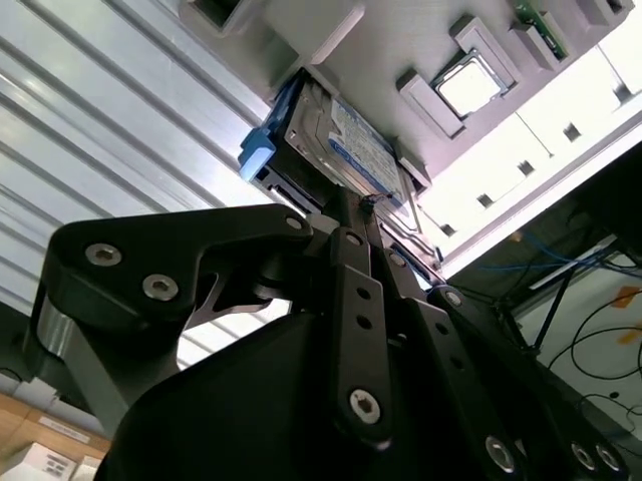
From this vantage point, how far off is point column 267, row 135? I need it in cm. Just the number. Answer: 15.6
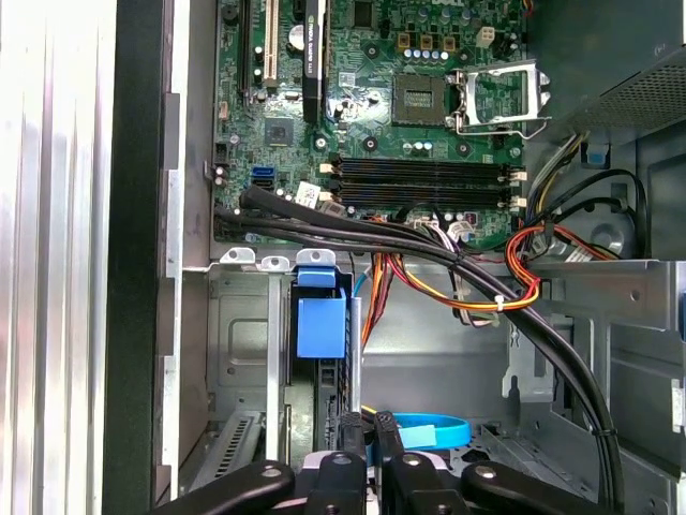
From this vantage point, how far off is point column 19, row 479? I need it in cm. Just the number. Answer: 32.7
